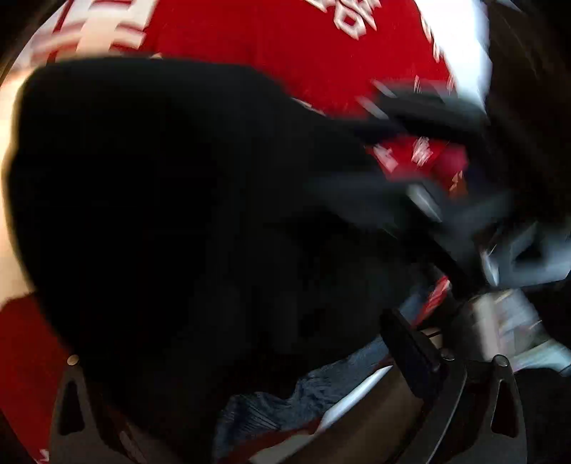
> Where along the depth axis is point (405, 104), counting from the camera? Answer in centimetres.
9.3 centimetres.
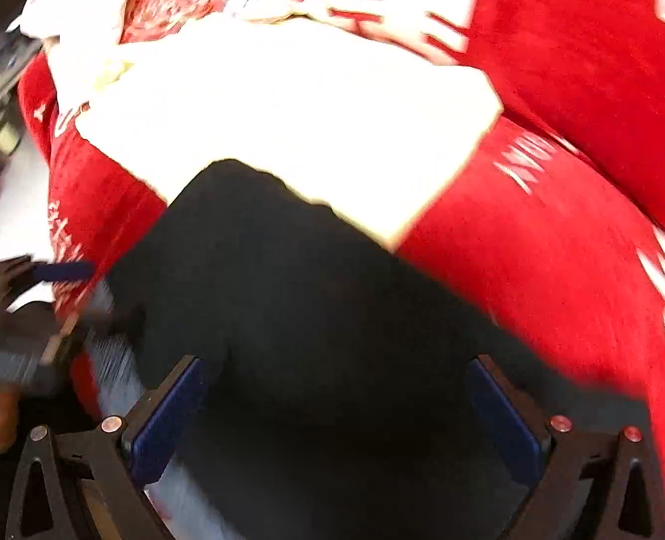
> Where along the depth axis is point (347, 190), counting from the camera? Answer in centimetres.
21.0 centimetres.
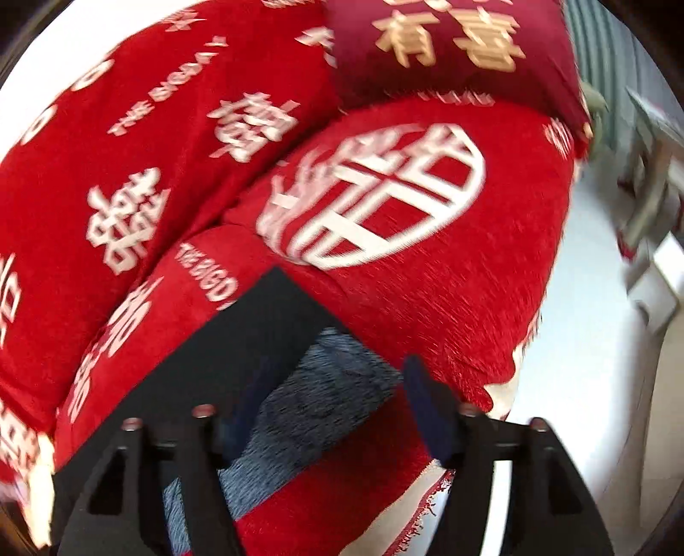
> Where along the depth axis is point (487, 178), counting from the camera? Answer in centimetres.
21.0 centimetres.
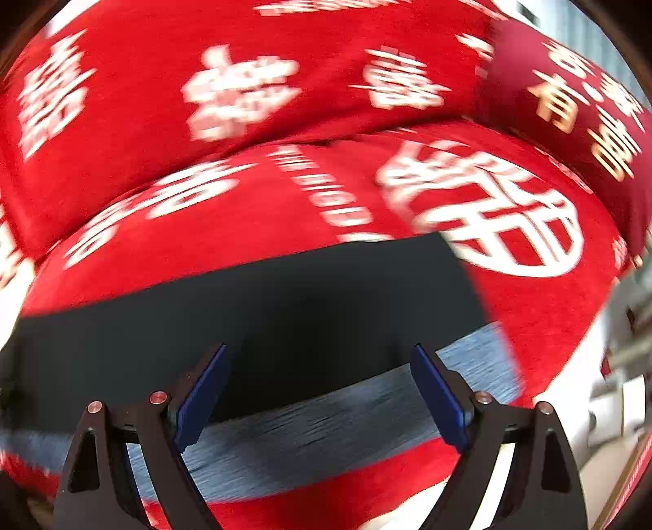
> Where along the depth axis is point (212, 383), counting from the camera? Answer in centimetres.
8.8 centimetres.
